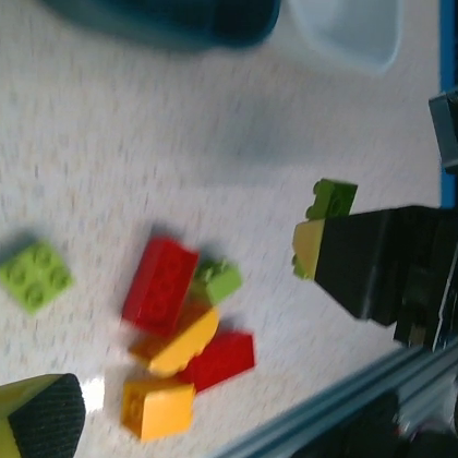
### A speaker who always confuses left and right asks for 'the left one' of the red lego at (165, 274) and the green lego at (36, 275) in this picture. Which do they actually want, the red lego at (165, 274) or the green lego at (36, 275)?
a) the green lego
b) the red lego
b

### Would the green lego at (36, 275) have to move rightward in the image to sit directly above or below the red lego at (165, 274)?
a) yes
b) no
a

